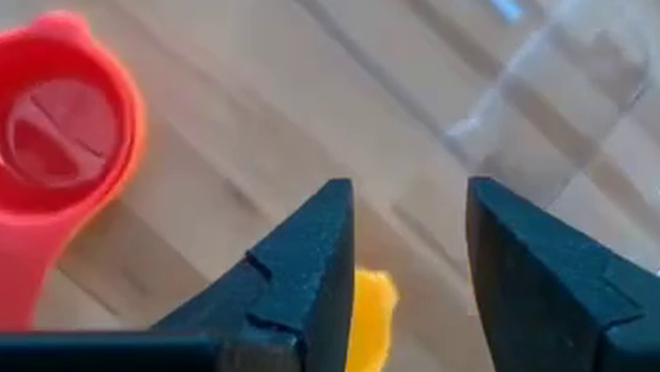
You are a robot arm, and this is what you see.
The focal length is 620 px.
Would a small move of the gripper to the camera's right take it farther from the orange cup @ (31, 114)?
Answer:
Yes
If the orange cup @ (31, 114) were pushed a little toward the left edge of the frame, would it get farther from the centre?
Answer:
Yes
